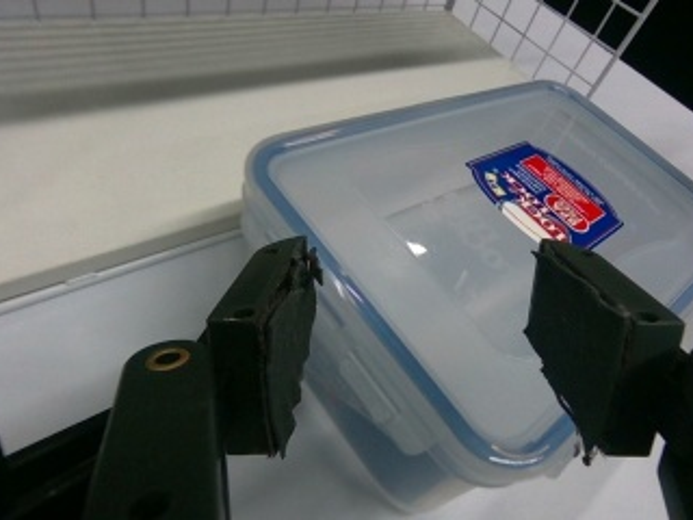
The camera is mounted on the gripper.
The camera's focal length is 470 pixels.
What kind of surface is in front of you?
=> It's a smooth white surface, with a pale raised board and wire mesh at the back.
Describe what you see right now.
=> I see a clear plastic food container with a blue-edged lid and a blue and red label, lying between my two dark gripper fingers, with a pale board and white wire mesh behind it.
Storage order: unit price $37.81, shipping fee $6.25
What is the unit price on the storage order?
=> It's $37.81.
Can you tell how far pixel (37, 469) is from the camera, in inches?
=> 2.4in.
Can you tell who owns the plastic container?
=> No, I can't tell who owns it from what I see.
